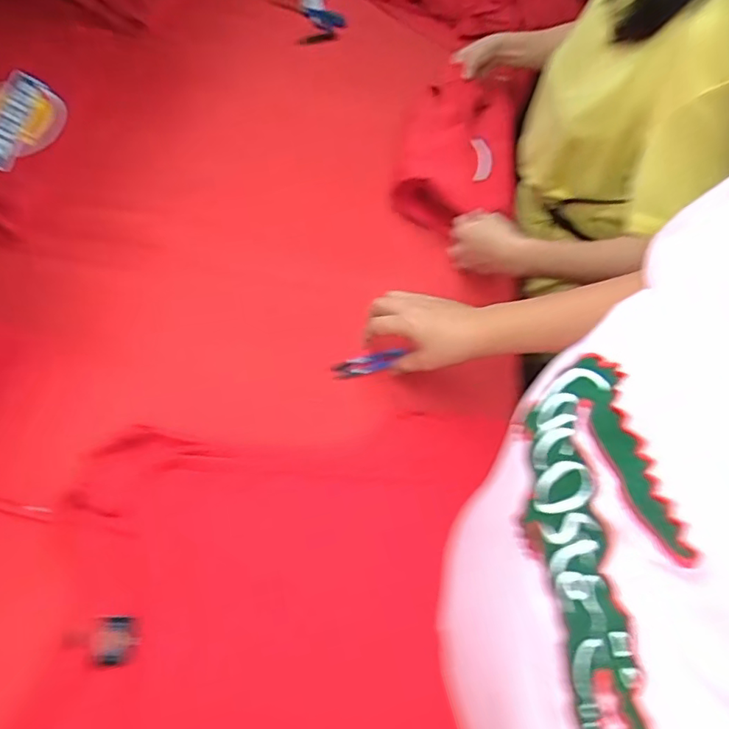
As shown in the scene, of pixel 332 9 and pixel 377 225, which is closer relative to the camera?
pixel 377 225

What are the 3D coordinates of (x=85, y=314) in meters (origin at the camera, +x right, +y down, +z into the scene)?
(-0.354, -0.063, 0.686)

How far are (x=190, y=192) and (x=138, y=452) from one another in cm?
45.7

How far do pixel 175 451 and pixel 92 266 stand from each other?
0.311m

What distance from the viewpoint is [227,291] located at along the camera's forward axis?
30.10 inches

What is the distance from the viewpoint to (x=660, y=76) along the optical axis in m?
0.635

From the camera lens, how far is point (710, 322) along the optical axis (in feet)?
0.820

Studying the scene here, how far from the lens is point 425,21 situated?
1255 millimetres

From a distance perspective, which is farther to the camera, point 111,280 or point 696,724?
point 111,280

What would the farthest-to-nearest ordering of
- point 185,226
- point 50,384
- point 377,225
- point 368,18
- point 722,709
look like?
point 368,18, point 377,225, point 185,226, point 50,384, point 722,709

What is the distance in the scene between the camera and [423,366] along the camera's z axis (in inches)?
24.62

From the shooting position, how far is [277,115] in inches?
43.59

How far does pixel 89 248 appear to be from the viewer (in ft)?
2.431

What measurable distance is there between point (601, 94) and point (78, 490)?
0.786 meters

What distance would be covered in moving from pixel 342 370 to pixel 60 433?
324 millimetres

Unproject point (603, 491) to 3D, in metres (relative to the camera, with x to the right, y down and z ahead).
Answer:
(0.110, 0.059, 0.249)

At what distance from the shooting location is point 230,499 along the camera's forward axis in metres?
0.582

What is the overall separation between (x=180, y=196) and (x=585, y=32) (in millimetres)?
637

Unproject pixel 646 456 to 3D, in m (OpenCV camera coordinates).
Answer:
(0.121, 0.039, 0.232)

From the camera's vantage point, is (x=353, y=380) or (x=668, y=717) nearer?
(x=668, y=717)

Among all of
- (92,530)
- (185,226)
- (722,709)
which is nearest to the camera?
(722,709)

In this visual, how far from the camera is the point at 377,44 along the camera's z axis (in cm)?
118.7

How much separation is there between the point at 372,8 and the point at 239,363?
0.959 meters
